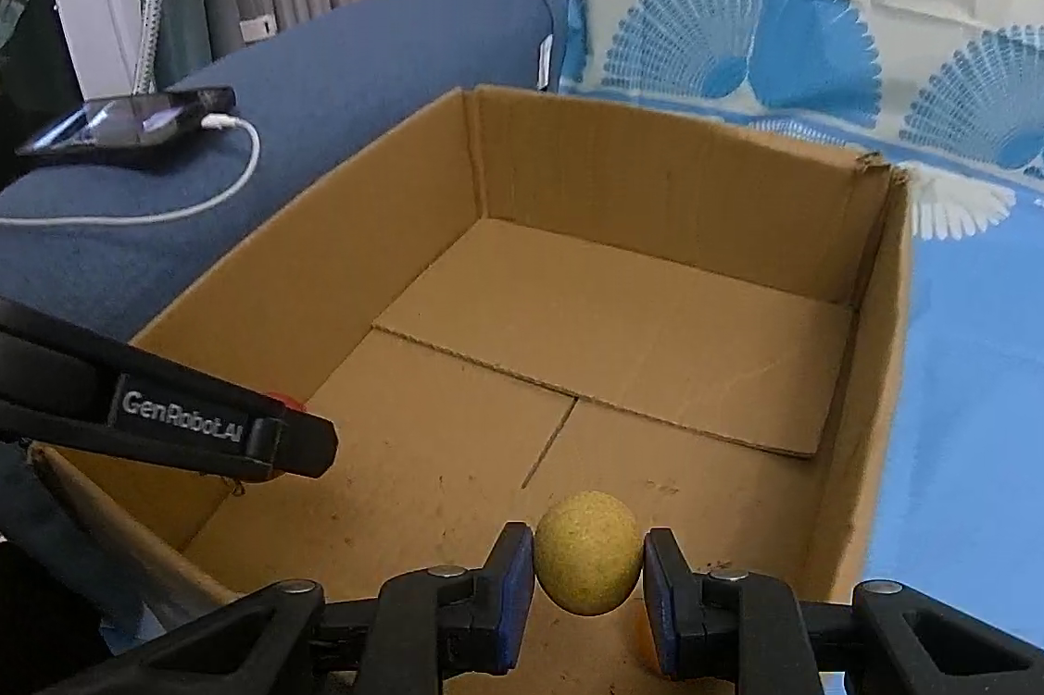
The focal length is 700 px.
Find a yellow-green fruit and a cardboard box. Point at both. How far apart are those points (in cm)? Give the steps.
Yellow-green fruit: pixel (588, 552), depth ≈ 13.3 cm
Cardboard box: pixel (672, 178), depth ≈ 39.9 cm
Offset in the image plane ≈ 16.1 cm
Depth offset = 39.9 − 13.3 = 26.6 cm
Straight-line distance = √(offset in the image plane² + depth offset²) = √(16.1² + 26.6²) = 31.1 cm
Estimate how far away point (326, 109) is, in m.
0.401
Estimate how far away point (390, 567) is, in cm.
28.8
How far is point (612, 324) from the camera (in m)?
0.397
